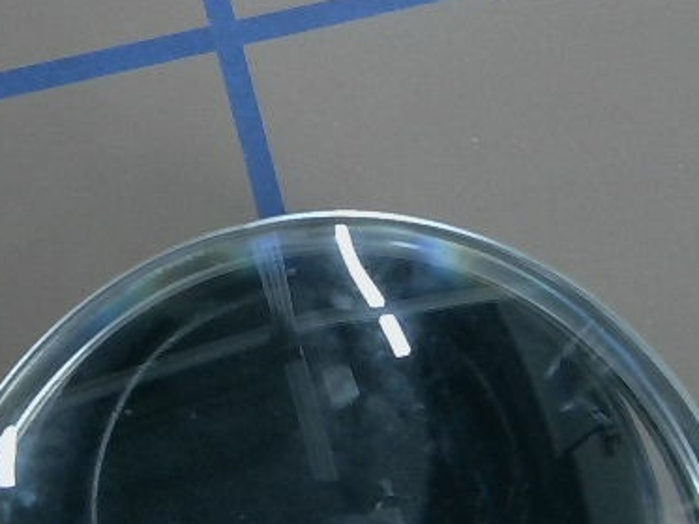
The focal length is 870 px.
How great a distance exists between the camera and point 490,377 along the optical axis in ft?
0.773

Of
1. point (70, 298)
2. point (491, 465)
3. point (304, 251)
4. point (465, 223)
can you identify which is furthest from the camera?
point (465, 223)

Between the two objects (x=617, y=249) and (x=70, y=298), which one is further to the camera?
(x=617, y=249)

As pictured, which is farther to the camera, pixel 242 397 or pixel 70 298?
pixel 70 298

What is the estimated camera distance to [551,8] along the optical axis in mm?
337

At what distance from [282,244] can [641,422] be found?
10.0cm

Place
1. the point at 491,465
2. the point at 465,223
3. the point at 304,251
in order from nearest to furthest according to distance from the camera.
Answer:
the point at 304,251 → the point at 491,465 → the point at 465,223

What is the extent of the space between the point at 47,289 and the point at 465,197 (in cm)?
15.6

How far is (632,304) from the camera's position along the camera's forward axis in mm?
332

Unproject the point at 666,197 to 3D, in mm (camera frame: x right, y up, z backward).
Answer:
(120, 25, -337)

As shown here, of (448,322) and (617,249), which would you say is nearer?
(448,322)

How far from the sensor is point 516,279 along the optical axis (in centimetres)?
21.7

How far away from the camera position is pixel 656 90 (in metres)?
0.340

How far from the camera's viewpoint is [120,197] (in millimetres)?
311

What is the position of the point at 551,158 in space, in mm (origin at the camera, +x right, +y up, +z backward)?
(77, 40, -332)

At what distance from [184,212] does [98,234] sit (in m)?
0.032

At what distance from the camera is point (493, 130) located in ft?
1.084

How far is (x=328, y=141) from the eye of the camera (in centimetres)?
32.2

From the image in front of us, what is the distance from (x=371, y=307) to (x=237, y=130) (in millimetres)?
115

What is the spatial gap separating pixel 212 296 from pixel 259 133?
114mm

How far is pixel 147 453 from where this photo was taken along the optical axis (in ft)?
0.774

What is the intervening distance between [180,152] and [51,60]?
0.193 feet

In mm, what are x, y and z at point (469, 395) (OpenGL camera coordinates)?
(32, -36, -238)
